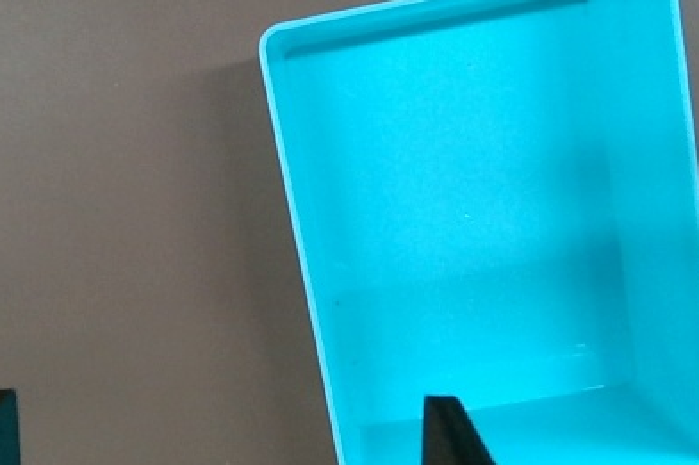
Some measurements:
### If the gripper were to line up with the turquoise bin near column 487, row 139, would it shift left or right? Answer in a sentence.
It's right for the turquoise bin.

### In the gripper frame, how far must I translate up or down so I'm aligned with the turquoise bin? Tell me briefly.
3.4 centimetres up relative to the gripper axis.

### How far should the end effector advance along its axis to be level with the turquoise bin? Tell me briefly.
Estimated 34.8 centimetres.

